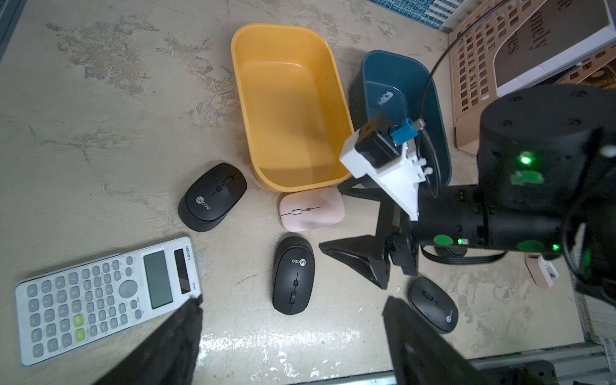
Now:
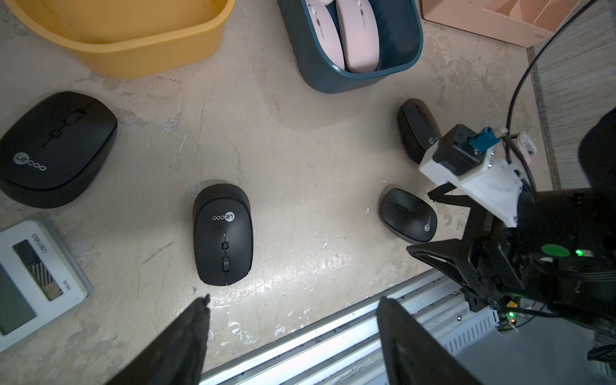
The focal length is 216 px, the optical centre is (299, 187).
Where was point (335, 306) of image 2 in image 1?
[361, 368]
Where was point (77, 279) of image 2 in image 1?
[199, 284]
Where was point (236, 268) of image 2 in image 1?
[298, 303]
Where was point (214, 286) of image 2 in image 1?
[278, 314]
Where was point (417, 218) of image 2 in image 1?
[440, 308]
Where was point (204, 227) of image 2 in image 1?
[284, 269]
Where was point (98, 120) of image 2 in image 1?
[239, 185]
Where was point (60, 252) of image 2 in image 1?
[194, 262]
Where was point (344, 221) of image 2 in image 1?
[378, 292]
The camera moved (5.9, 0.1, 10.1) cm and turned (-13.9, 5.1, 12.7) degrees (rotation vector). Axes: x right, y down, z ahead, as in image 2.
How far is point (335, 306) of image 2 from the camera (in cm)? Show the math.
In image 1: (361, 368)
Lens distortion: small, but non-square pixels can throw off triangulation
Depth by eye ≈ 27.7 cm
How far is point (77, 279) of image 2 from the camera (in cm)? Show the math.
In image 1: (199, 284)
Lens distortion: small
Without the rotation = (199, 284) rotated by (13.9, -5.1, -12.7) degrees = (202, 249)
Disparity in x = 202 − 77 = 125 px
Pixels from centre = 202 − 299 = -97 px
Depth = (focal length × move right − pixels from centre × move ahead) ÷ disparity = (216 × 5.9 − (-97) × 10.1) ÷ 125 = (1274.4 − (-979.7)) ÷ 125 = 2254.1 ÷ 125 = 18.0 cm
